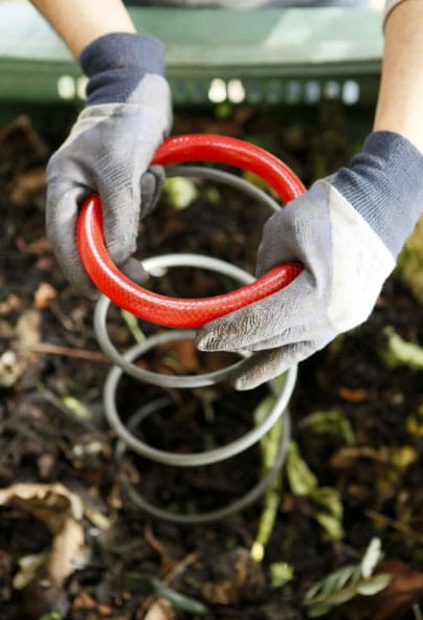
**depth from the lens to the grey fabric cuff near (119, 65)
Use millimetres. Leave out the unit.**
1054

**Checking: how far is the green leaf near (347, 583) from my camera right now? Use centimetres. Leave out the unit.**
116.8

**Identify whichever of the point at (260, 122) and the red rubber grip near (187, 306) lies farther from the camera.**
point at (260, 122)

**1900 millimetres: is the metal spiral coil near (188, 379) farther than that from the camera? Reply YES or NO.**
NO.

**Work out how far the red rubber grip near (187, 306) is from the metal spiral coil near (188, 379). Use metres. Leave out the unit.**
0.112

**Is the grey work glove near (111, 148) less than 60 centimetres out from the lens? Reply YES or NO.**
NO.

